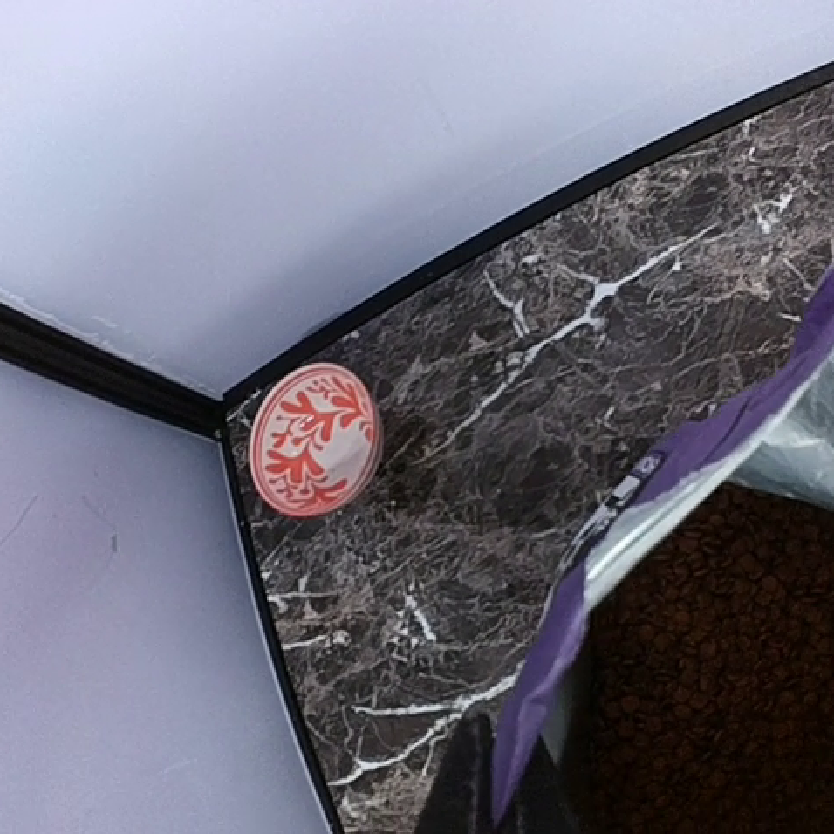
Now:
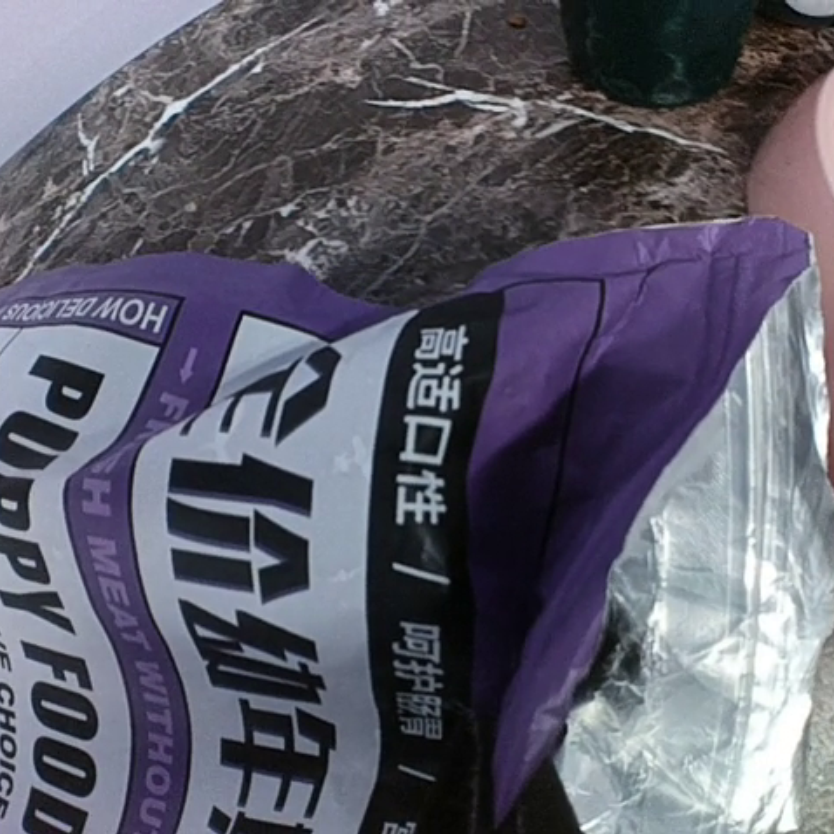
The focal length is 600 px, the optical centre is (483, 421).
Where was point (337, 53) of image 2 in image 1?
[743, 265]
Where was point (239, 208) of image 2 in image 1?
[703, 393]
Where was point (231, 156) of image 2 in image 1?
[681, 346]
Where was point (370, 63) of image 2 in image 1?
[773, 279]
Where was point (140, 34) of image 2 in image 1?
[524, 200]
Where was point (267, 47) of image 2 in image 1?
[678, 247]
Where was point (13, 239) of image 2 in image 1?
[442, 384]
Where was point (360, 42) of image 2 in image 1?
[759, 257]
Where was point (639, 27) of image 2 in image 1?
out of view
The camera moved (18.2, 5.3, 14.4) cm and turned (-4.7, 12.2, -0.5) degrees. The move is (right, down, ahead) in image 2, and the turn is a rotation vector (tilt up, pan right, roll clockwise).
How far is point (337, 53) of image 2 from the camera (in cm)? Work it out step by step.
Match in image 1: (743, 265)
Lens distortion: too large to triangulate
Estimated depth ≈ 27.6 cm
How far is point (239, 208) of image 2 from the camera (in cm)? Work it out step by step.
Match in image 1: (703, 393)
Lens distortion: too large to triangulate
Estimated depth ≈ 26.3 cm
